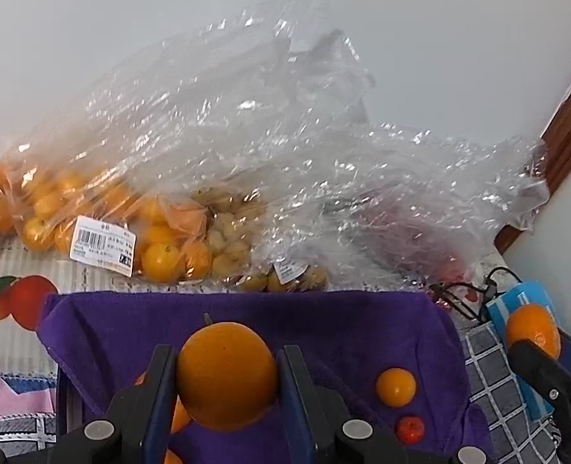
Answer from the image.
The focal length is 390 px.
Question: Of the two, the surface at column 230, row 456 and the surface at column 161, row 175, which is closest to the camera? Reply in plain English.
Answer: The surface at column 230, row 456, by the look of it.

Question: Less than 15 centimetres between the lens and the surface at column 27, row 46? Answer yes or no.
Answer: no

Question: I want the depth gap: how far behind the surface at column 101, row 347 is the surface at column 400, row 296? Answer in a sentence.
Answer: That's about 11.2 centimetres.

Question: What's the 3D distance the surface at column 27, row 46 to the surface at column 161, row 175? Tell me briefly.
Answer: About 16.2 centimetres, straight-line.

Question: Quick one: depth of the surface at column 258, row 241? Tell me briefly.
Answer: Looks like 31.3 centimetres.

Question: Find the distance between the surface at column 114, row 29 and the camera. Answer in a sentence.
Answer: The depth is 25.9 centimetres.

